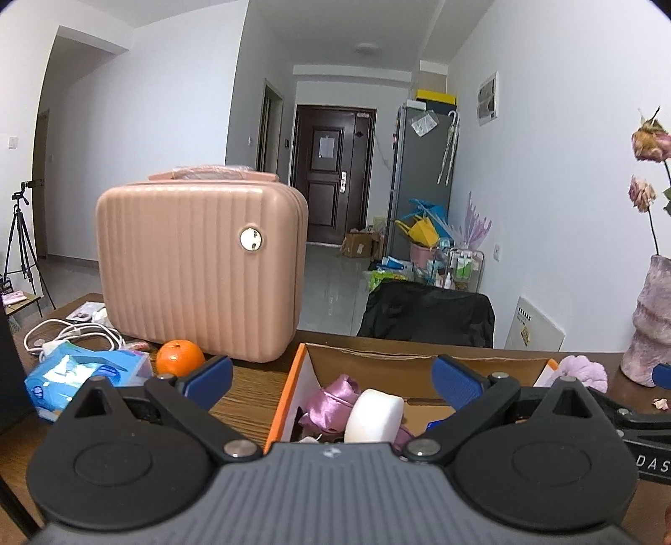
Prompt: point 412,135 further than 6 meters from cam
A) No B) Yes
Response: A)

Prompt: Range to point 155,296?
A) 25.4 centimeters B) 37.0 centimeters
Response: B)

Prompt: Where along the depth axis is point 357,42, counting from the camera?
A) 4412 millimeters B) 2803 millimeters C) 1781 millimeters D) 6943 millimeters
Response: B)

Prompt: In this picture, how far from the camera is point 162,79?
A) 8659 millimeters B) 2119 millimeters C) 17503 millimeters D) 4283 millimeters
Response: B)

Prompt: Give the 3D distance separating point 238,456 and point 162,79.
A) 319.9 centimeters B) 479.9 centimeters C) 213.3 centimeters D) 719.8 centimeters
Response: A)

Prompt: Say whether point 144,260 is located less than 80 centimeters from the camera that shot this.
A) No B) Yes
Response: B)

